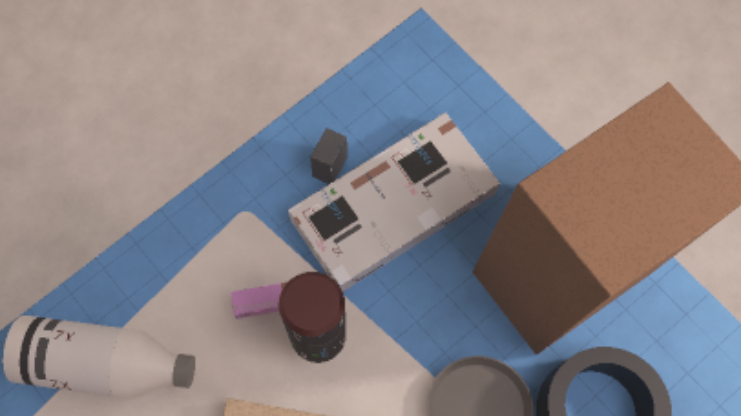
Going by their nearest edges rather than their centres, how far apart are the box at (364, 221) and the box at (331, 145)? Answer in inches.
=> 0.3
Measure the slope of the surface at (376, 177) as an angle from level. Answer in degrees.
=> 0
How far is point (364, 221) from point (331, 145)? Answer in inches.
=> 3.1
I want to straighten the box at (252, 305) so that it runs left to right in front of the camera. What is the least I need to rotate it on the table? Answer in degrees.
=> 11
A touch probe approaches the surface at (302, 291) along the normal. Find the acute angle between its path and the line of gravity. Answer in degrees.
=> 1
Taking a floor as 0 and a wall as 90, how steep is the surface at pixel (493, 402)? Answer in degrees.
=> 0
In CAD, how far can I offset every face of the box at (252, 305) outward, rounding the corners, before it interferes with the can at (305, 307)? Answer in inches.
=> 0.4
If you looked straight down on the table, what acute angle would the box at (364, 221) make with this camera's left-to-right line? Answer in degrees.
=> 34
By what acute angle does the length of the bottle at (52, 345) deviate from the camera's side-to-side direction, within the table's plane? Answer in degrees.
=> 7
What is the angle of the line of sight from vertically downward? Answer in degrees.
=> 20
